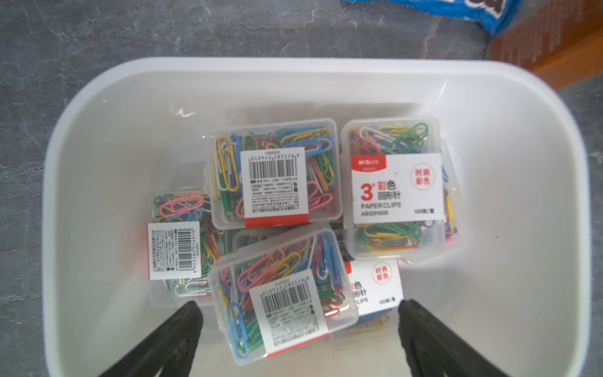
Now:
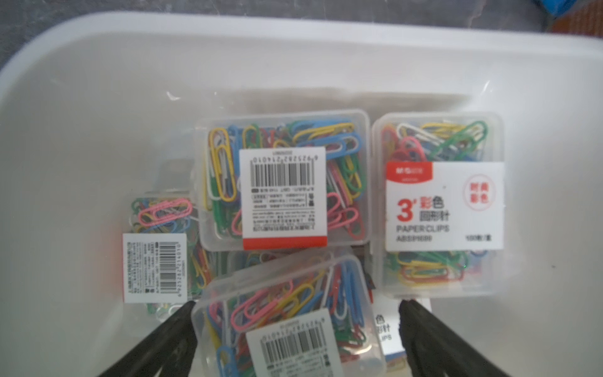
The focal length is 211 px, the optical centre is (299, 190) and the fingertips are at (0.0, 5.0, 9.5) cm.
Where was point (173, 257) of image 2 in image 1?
[189, 240]
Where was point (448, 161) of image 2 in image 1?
[398, 154]
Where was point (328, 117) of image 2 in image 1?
[306, 124]
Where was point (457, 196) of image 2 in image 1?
[406, 180]
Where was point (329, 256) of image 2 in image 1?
[311, 230]
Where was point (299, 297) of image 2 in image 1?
[289, 264]
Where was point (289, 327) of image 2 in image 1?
[281, 284]
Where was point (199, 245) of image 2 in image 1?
[210, 229]
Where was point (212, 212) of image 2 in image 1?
[221, 200]
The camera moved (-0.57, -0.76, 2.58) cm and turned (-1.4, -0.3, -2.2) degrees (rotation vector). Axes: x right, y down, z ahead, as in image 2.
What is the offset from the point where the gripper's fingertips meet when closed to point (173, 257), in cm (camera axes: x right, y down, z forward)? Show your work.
In image 1: (189, 240)
Lens distortion: small
With the camera's turn undone = (189, 240) rotated by (1.4, 0.3, 2.2) degrees = (189, 230)
Parallax in y = 230 - 257 = -27 px
Pixels from centre = 230 - 190 = 40 px
Depth = (focal length * move down - pixels from centre * move ahead) / parallax = (211 * (-0.76) - 40 * 2.58) / (-27) = (-160.36 - 103.2) / (-27) = -263.56 / (-27) = 9.8 cm
Right of the camera: about -5.8 cm
Down from the camera: about 2.9 cm
From the fingertips = (right, down, depth) - fingertips = (-5.8, 2.9, 9.8) - (0.0, 5.0, 9.5) = (-5.8, -2.1, 0.3) cm
Between the fingers? no
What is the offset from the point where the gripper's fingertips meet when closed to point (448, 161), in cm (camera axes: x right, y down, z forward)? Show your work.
In image 1: (398, 154)
Lens distortion: small
With the camera's turn undone = (398, 154) rotated by (1.4, 0.3, 2.2) degrees = (401, 152)
Parallax in x = 401 - 448 = -47 px
Pixels from centre = 401 - 299 = 102 px
Depth = (focal length * move right - pixels from centre * move ahead) / parallax = (211 * (-0.57) - 102 * 2.58) / (-47) = (-120.27 - 263.16) / (-47) = -383.43 / (-47) = 8.2 cm
Right of the camera = (x - centre x) * depth / focal length = (448 - 299) * 8.2 / 211 = 5.8 cm
Down from the camera = (y - centre y) * depth / focal length = (161 - 190) * 8.2 / 211 = -1.1 cm
From the fingertips = (right, down, depth) - fingertips = (5.8, -1.1, 8.2) - (0.0, 5.0, 9.5) = (5.8, -6.1, -1.3) cm
Between the fingers? no
